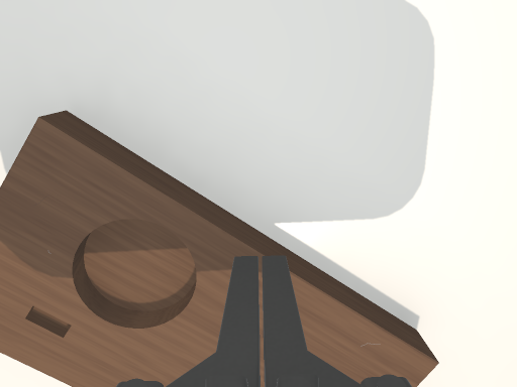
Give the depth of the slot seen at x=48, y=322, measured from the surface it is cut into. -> 4 mm
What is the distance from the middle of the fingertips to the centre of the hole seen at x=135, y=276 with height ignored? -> 39 mm
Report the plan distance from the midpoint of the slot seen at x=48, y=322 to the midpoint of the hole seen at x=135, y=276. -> 33 mm
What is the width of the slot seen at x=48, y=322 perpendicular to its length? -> 6 mm
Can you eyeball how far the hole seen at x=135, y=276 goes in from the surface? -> 10 mm
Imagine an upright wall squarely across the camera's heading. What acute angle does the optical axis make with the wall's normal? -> 73°
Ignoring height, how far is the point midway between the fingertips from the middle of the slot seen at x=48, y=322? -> 70 mm
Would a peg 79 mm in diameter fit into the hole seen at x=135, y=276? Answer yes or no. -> No
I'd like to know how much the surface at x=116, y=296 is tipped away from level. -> 1°
